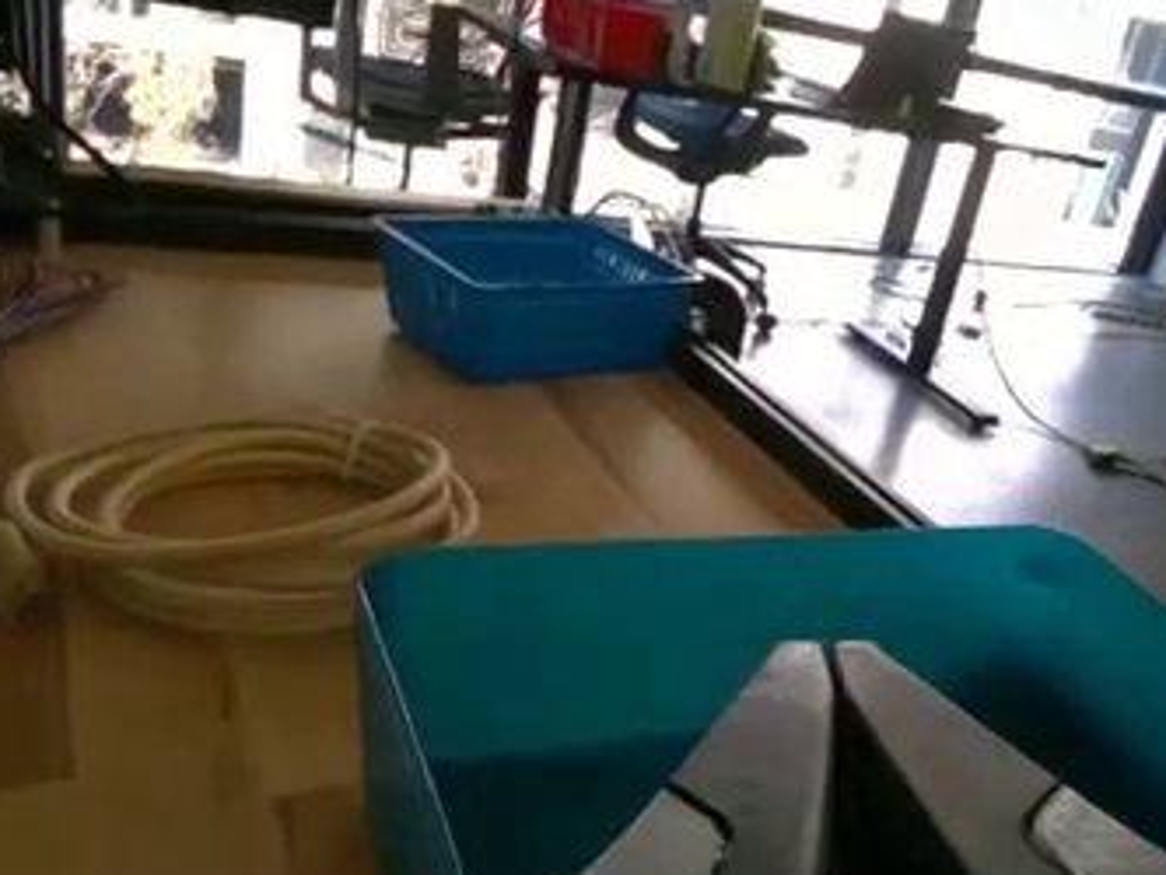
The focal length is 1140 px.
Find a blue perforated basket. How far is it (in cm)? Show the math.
Location: (537, 299)
Opposite edges: (390, 299), (684, 299)
Size in pixels = 684 − 390 = 294 px
True size ≈ 16.0 cm
Distance from the camera = focal length × true size ÷ size in pixels = 1140 × 16.0 ÷ 294 = 62.0 cm
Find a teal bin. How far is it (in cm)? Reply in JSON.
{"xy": [558, 659], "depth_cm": 32.5}
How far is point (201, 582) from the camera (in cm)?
35.9
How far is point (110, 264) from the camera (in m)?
0.614
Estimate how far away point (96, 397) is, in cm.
47.7
